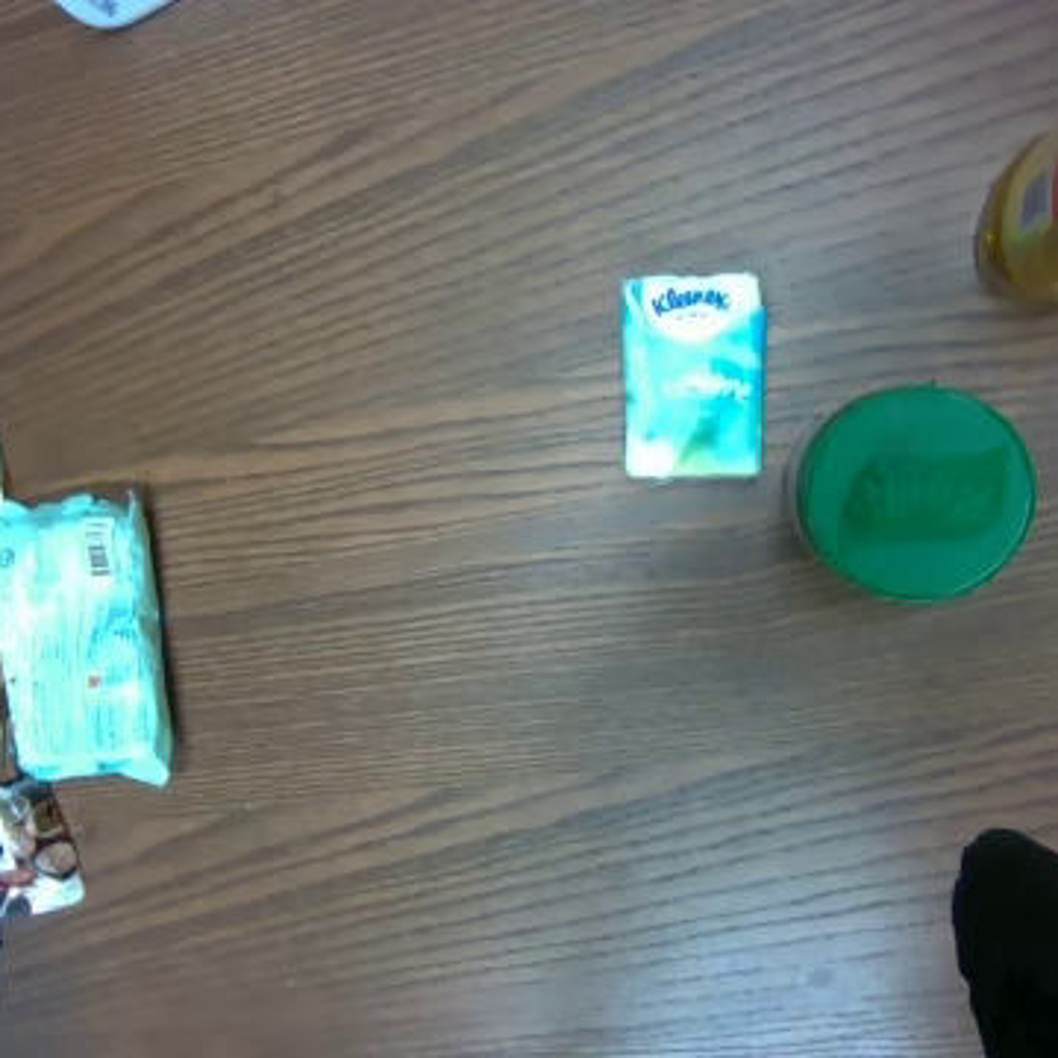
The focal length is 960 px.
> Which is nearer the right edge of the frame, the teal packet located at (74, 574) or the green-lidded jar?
the green-lidded jar
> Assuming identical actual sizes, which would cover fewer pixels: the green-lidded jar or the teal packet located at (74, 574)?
the teal packet
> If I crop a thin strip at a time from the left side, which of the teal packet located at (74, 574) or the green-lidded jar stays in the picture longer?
the green-lidded jar
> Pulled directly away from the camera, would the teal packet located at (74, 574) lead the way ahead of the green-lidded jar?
yes
